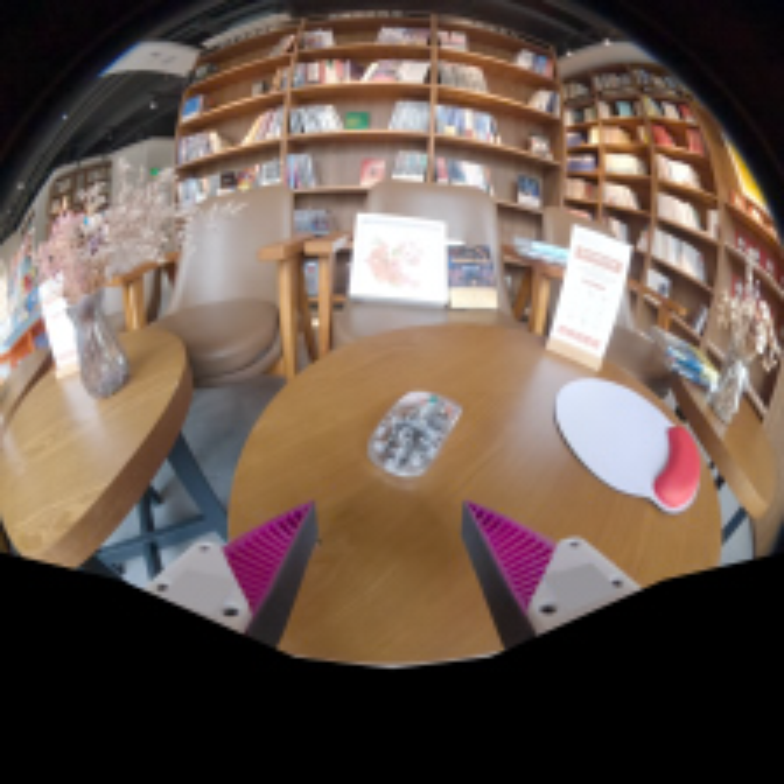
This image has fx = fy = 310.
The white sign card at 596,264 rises twenty-one centimetres from the table.
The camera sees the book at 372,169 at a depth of one hundred sixty-three centimetres.
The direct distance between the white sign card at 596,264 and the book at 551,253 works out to thirty-five centimetres.
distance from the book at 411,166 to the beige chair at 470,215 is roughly ninety-two centimetres
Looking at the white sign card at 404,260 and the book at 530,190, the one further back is the book.
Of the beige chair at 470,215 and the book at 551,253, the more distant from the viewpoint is the beige chair.
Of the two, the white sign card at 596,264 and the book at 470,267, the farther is the book.
